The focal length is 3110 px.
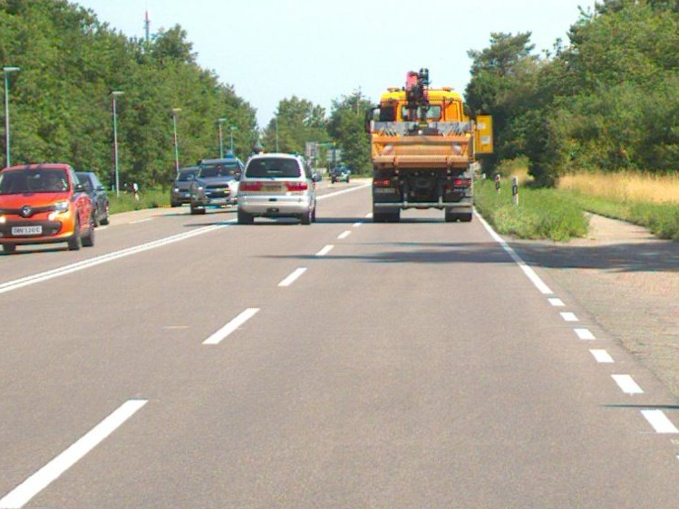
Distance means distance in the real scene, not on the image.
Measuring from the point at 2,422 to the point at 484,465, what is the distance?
3.73m

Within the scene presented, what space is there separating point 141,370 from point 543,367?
2.85 meters

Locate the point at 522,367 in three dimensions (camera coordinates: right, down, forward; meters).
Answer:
(1.31, 0.80, 22.10)

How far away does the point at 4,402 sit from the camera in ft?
63.3

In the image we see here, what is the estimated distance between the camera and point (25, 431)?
55.9 ft

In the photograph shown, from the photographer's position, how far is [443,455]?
15.8m

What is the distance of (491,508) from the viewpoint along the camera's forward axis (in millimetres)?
13478

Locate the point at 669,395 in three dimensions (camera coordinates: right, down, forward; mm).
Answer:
(2115, 897, 19874)

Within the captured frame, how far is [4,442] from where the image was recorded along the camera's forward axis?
1652 centimetres

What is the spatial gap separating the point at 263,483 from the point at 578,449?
2237 mm

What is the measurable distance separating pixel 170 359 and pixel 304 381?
7.97ft

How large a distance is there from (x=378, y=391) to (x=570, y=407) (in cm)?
175

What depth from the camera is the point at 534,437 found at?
54.6 feet

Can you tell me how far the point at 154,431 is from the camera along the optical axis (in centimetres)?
1730

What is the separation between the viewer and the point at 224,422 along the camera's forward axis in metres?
17.8

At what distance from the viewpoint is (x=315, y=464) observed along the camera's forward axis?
1546 centimetres

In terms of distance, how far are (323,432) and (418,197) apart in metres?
58.6

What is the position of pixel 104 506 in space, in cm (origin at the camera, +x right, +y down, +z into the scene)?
(-102, 110, 1366)
